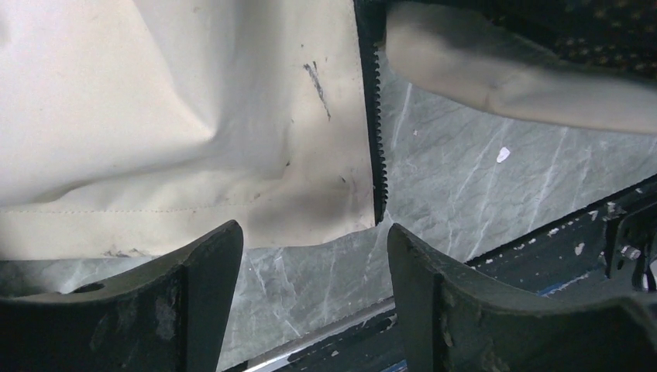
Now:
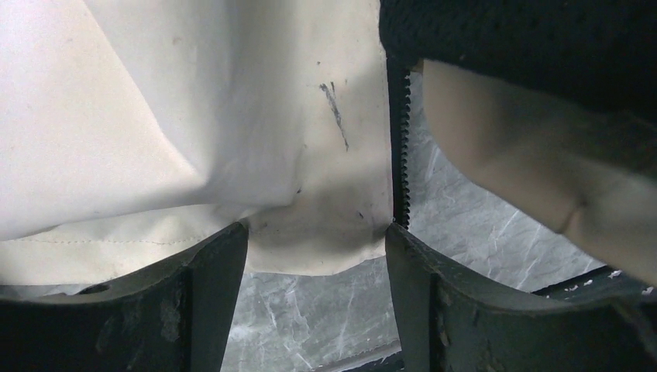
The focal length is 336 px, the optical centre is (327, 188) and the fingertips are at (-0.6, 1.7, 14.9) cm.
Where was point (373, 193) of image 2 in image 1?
[353, 159]
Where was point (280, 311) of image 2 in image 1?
[269, 277]
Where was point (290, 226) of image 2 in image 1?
[281, 197]
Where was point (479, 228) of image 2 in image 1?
[438, 192]
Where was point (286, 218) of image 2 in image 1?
[277, 189]
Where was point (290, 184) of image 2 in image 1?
[281, 156]
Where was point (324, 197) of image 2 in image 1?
[310, 168]
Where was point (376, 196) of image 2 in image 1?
[356, 162]
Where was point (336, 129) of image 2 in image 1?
[319, 102]
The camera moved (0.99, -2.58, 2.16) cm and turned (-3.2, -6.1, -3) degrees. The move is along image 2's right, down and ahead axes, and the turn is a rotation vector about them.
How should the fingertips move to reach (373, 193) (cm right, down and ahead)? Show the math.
Same point in image 1: (353, 159)
Lens distortion: small
Corrected for the turn = (353, 159) rotated by (3.2, 6.1, 3) degrees = (392, 142)
Parallax in y = 142 - 193 = -51 px
Pixels from centre = 142 - 188 = -46 px
Depth = (focal length * move down - pixels from centre * move ahead) / parallax = (336 * (-2.58) - (-46) * 2.16) / (-51) = (-866.88 - (-99.36)) / (-51) = -767.52 / (-51) = 15.0 cm
Right of the camera = (x - centre x) * depth / focal length = (373 - 327) * 15.0 / 336 = 2.1 cm
Down from the camera = (y - centre y) * depth / focal length = (193 - 188) * 15.0 / 336 = 0.2 cm
Offset = (right, down, depth) - fingertips = (2.1, 0.2, 15.0) - (-0.6, 1.7, 14.9) = (2.7, -1.5, 0.1) cm
Between the fingers? maybe
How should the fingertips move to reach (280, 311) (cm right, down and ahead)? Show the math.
Same point in image 1: (269, 277)
Lens distortion: small
Corrected for the turn = (269, 277) rotated by (3.2, 6.1, 3) degrees = (302, 254)
Parallax in y = 254 - 311 = -57 px
Pixels from centre = 254 - 188 = 66 px
Depth = (focal length * move down - pixels from centre * move ahead) / parallax = (336 * (-2.58) - 66 * 2.16) / (-57) = (-866.88 - 142.56) / (-57) = -1009.44 / (-57) = 17.7 cm
Right of the camera = (x - centre x) * depth / focal length = (280 - 327) * 17.7 / 336 = -2.5 cm
Down from the camera = (y - centre y) * depth / focal length = (311 - 188) * 17.7 / 336 = 6.5 cm
Offset = (right, down, depth) - fingertips = (-2.5, 6.5, 17.7) - (-0.6, 1.7, 14.9) = (-1.9, 4.8, 2.8) cm
Between the fingers? no
